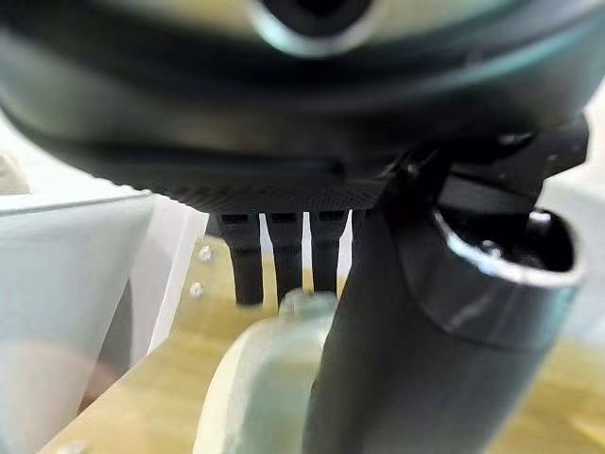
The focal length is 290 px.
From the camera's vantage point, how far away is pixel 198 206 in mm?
82

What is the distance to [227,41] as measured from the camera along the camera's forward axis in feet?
0.135

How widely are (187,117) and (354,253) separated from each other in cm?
4.7

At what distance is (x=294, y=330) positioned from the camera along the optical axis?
0.504 ft

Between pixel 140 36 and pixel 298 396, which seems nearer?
pixel 140 36

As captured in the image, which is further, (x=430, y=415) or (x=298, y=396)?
(x=298, y=396)

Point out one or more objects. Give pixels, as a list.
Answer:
- slipper (256,388)

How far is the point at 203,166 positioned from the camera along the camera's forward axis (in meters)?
0.059

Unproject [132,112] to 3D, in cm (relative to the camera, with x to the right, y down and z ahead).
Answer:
(-3.2, -2.2, 5.0)

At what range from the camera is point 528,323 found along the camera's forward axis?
1.98 inches

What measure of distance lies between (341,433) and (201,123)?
84 millimetres

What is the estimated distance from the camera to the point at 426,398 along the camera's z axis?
61mm

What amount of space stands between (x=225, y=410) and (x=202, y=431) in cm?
1.5

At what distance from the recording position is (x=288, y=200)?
0.078 m

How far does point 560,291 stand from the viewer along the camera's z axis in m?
0.048

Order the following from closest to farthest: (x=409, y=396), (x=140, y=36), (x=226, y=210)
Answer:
(x=140, y=36) < (x=409, y=396) < (x=226, y=210)

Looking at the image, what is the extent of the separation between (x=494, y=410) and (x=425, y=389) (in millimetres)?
17

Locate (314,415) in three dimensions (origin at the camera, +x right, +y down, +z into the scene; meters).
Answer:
(0.000, 0.057, 0.093)
